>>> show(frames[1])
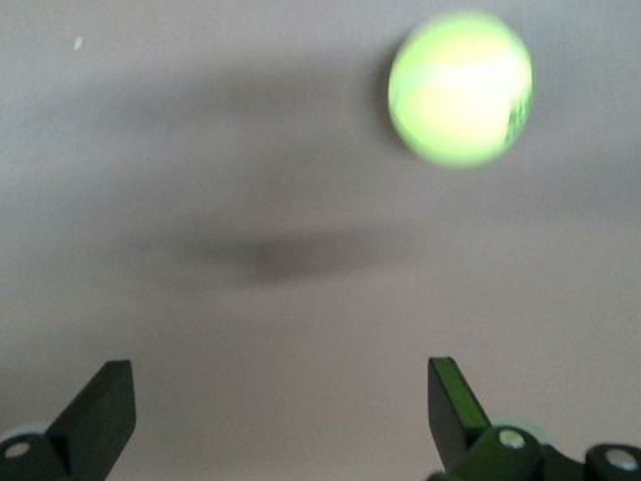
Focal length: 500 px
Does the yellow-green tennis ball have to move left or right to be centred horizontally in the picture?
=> Left.
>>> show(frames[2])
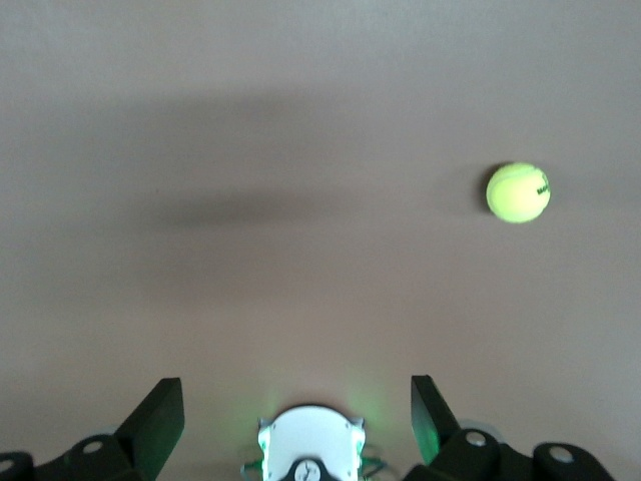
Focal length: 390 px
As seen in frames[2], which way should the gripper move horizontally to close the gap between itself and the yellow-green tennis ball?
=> Right.
